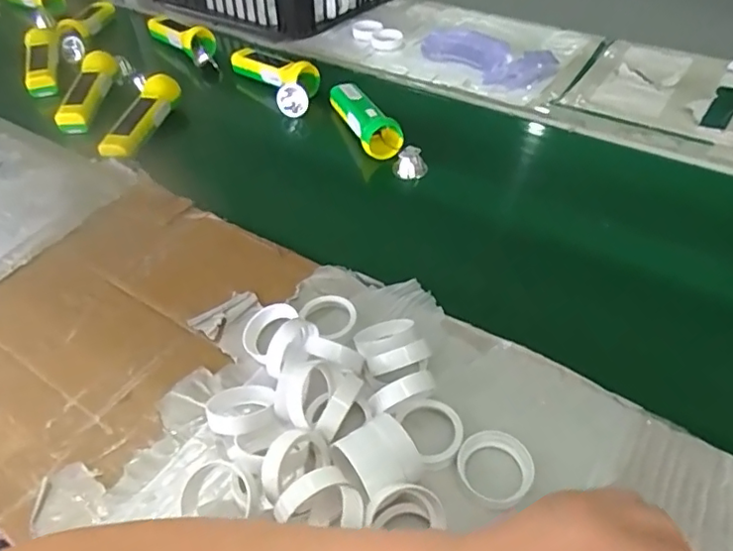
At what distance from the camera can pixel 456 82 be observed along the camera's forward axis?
88.0 cm

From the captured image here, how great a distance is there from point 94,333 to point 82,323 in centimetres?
1.9

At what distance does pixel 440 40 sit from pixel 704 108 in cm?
40.9

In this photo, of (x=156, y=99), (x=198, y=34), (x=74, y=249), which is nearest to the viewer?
(x=74, y=249)

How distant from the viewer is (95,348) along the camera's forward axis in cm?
50.7

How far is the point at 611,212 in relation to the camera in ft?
2.260

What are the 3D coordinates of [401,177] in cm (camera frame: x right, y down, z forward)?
(4.5, -12.4, 71.8)

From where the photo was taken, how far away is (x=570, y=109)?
2.656ft

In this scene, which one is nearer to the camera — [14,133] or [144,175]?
[144,175]

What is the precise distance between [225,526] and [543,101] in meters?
0.743

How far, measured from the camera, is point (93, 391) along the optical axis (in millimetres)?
473

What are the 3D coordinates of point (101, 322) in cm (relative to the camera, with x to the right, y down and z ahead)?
(-24.7, 4.4, 52.6)

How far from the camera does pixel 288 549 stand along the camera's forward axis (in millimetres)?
296

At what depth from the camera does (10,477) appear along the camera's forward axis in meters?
0.422

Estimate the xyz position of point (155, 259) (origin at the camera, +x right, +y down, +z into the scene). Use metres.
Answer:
(-0.221, -0.017, 0.591)

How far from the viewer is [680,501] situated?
0.393 meters

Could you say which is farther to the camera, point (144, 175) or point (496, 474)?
point (144, 175)

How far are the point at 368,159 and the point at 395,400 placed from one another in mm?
418

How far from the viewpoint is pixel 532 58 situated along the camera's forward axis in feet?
2.926

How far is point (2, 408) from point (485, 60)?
782 mm

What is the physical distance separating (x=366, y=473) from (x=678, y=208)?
1.673 feet

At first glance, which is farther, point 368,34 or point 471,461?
point 368,34

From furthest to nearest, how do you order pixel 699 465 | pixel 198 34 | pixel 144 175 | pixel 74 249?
pixel 198 34 → pixel 144 175 → pixel 74 249 → pixel 699 465
